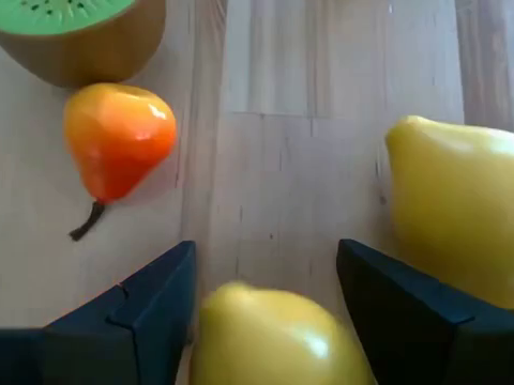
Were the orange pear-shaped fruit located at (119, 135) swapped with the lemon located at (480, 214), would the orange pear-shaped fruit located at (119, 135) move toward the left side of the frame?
No.
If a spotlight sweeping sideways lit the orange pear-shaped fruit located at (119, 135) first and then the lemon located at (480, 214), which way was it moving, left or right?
Right.
